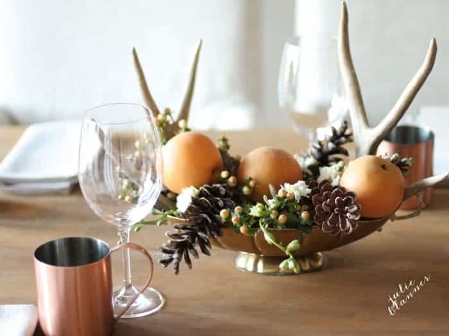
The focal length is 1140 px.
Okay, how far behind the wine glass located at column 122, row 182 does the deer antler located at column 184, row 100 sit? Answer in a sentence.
Relative to the wine glass located at column 122, row 182, the deer antler located at column 184, row 100 is further back by 0.28 metres.
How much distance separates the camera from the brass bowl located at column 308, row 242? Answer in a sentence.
The estimated depth of the brass bowl located at column 308, row 242 from the camera is 1.28 metres.
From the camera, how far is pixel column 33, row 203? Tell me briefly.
Pixel column 33, row 203 sits 1.54 metres from the camera.
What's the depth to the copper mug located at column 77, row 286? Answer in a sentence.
In camera coordinates, the copper mug located at column 77, row 286 has a depth of 1.15 metres.
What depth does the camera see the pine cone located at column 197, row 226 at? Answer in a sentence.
The camera sees the pine cone located at column 197, row 226 at a depth of 1.25 metres.
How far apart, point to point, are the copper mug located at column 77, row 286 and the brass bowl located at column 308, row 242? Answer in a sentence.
In the real scene, the copper mug located at column 77, row 286 and the brass bowl located at column 308, row 242 are separated by 0.27 metres, point to point.
